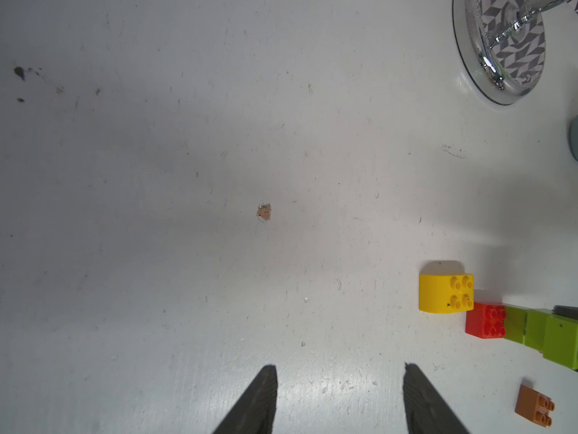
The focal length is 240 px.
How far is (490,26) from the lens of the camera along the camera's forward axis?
0.25 meters

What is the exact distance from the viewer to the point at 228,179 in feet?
0.57

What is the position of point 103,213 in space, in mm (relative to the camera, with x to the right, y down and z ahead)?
(-101, -1, 153)

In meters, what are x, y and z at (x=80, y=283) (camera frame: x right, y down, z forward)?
(-0.110, 0.034, 0.147)

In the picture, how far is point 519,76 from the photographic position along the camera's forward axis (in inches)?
9.97

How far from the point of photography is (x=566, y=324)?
0.515 ft

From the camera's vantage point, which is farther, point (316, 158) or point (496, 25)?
point (496, 25)

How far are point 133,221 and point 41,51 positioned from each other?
0.09 m

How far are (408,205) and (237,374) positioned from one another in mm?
190

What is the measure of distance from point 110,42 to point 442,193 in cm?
27.6

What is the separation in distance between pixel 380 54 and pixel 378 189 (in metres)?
0.12

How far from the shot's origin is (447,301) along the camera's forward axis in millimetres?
199

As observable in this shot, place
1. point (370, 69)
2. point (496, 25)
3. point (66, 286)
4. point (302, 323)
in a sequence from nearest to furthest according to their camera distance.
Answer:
point (66, 286) → point (302, 323) → point (370, 69) → point (496, 25)

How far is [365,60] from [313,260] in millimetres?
173

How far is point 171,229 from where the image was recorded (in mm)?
161

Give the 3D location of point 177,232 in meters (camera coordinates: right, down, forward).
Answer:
(-0.067, 0.010, 0.162)

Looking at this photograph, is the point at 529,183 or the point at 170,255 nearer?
the point at 170,255

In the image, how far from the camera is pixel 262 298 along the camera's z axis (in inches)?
6.77

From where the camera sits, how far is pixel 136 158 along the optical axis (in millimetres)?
160

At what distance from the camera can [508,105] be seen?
0.27 metres

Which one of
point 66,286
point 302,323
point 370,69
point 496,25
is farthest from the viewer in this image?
point 496,25

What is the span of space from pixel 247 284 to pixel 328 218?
0.249 ft

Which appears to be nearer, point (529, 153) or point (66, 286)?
point (66, 286)
